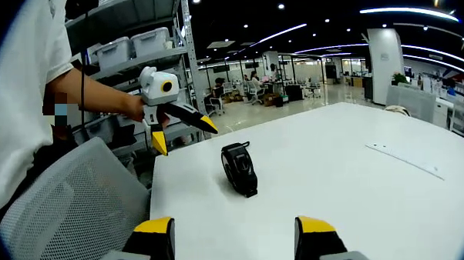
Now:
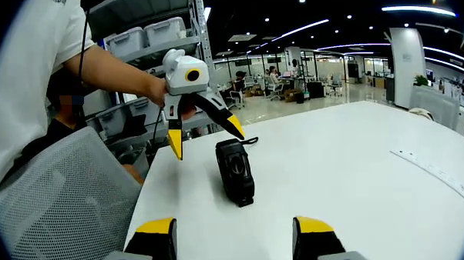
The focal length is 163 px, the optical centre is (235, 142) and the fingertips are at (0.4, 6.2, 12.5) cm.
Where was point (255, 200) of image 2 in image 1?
[258, 191]
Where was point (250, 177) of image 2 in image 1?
[252, 173]
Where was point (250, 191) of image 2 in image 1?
[254, 183]
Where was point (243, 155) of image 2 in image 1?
[247, 155]
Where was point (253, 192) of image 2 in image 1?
[256, 185]
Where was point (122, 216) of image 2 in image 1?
[136, 221]
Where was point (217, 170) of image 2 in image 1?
[221, 170]
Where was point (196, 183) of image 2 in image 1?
[203, 183]
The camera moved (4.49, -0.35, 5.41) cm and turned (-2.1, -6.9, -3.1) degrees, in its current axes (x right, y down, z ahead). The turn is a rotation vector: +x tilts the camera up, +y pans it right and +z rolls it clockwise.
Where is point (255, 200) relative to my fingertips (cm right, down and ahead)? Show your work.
Same point in image 1: (258, 191)
Lens distortion: small
Without the rotation = (258, 191) rotated by (2.1, 6.9, 3.1) degrees = (276, 187)
Shift in x = 276 - 255 = 21 px
Pixels from centre = 276 - 235 = 41 px
Depth = (focal length · move right - pixels from centre · move ahead) / shift = (163 · 4.49 - 41 · 5.41) / 21 = (731.87 - 221.81) / 21 = 510.06 / 21 = 24.3 cm
Right of the camera ≈ 3.2 cm
Down from the camera ≈ 9.1 cm
Offset = (right, down, depth) - fingertips = (3.2, 9.1, 24.3) - (0.4, 6.2, 12.5) = (2.8, 2.9, 11.8) cm
Between the fingers? no
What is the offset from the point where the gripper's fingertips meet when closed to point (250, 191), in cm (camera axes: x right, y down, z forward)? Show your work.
Same point in image 1: (254, 183)
Lens distortion: small
Without the rotation = (254, 183) rotated by (2.1, 6.9, 3.1) degrees = (272, 179)
Shift in x = 272 - 250 = 22 px
Pixels from centre = 272 - 235 = 37 px
Depth = (focal length · move right - pixels from centre · move ahead) / shift = (163 · 4.49 - 37 · 5.41) / 22 = (731.87 - 200.17) / 22 = 531.7 / 22 = 24.2 cm
Right of the camera ≈ 2.4 cm
Down from the camera ≈ 7.5 cm
Offset = (right, down, depth) - fingertips = (2.4, 7.5, 24.2) - (0.4, 6.2, 12.5) = (2.0, 1.3, 11.7) cm
Between the fingers? no
